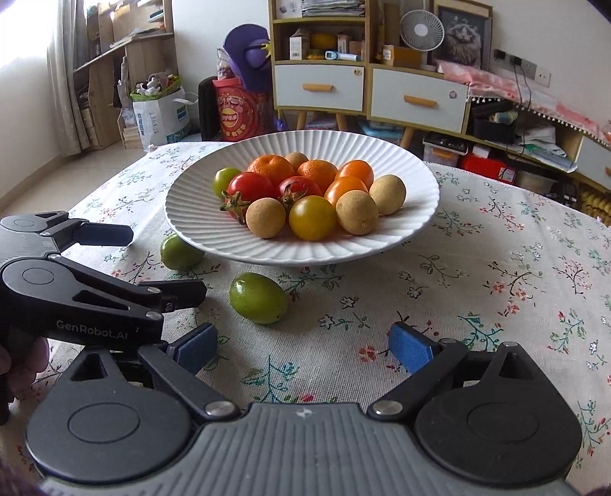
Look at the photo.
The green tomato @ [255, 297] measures 34mm across.
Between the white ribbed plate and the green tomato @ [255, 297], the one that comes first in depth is the green tomato.
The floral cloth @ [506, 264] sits 189mm from the camera.
